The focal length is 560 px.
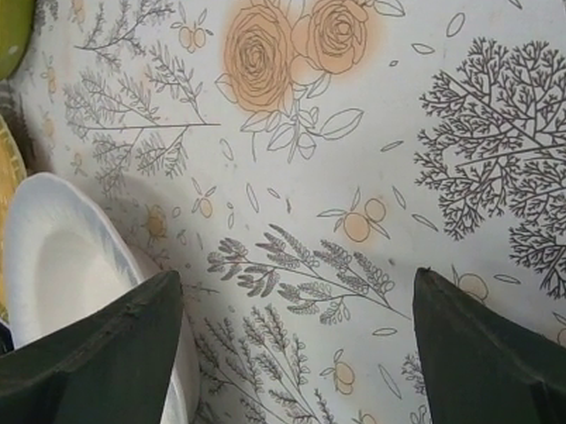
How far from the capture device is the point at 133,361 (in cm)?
10.8

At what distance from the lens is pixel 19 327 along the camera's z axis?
0.37 metres

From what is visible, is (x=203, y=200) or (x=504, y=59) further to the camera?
(x=203, y=200)

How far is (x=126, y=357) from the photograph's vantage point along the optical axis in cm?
10.4

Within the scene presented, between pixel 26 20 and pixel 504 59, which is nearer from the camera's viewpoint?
pixel 504 59

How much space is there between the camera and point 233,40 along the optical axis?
22.5cm

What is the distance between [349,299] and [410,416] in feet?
0.15

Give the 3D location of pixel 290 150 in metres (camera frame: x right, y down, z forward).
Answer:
(0.003, -0.024, 0.212)

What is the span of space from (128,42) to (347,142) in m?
0.15

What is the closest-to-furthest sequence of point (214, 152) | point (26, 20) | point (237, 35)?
1. point (237, 35)
2. point (214, 152)
3. point (26, 20)

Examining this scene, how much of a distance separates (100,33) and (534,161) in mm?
241

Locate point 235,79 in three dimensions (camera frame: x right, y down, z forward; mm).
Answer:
(-19, -54, 228)

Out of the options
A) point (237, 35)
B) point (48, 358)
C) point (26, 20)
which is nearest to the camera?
point (48, 358)

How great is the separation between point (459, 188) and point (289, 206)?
7.4cm

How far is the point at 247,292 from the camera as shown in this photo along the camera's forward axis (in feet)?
0.82

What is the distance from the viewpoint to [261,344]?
24.9 centimetres

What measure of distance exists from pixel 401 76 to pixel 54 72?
10.22 inches

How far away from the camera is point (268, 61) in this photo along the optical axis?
0.696 ft

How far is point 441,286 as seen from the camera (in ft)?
0.41

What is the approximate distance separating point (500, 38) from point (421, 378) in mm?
112

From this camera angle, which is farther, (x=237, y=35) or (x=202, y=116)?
(x=202, y=116)

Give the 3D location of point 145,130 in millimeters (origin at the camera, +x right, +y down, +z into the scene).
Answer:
(-70, -42, 286)

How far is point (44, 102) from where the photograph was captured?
37.1 centimetres
